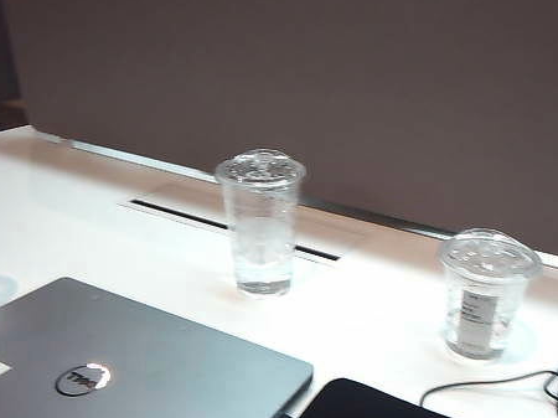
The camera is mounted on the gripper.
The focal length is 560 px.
Judging by eye, the white sticker at (478, 308) is 514 mm from the camera.
In the comparison between the taller cup at (261, 180) and the silver Dell laptop, the closer to the camera is the silver Dell laptop.
A grasp on the white sticker at (478, 308) requires a jaw opening of about 28 mm.
